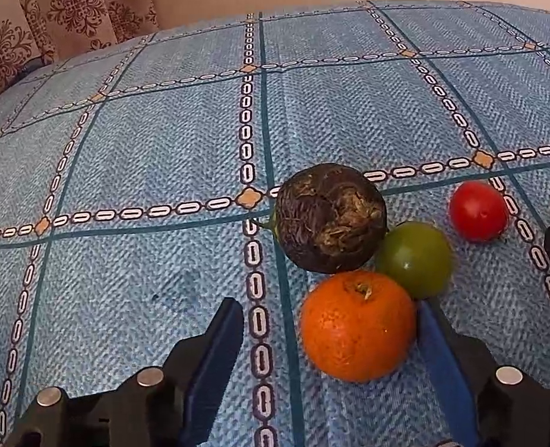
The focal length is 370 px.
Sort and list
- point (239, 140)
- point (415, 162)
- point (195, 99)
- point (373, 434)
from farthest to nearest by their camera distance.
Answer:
point (195, 99) > point (239, 140) > point (415, 162) > point (373, 434)

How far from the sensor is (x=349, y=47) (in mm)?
271

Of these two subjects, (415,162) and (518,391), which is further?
(415,162)

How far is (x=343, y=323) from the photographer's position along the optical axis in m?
0.104

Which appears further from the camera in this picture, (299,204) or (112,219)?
(112,219)

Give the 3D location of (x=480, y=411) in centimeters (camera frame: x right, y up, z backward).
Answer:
(4.2, -4.1, -6.2)

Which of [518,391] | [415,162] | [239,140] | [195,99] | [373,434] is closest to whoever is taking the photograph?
[518,391]

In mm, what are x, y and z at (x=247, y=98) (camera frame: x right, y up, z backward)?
(-20, 82, -232)

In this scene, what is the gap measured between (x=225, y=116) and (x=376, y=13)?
21.8 centimetres

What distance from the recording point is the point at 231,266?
15.7 centimetres

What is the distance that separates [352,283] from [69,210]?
6.47 inches

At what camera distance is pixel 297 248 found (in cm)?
11.9

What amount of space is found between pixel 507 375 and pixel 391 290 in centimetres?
4.9

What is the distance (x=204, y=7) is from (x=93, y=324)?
96.3cm

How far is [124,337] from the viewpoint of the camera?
141mm

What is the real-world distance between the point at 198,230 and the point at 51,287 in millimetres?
84

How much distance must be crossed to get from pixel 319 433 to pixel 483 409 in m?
0.064

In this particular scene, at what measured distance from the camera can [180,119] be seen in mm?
226

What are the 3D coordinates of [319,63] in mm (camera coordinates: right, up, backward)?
(30, 119, -253)

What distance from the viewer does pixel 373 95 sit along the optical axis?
21.7 cm

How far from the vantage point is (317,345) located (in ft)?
0.350

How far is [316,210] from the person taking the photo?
117 millimetres

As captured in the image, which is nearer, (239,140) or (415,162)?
(415,162)
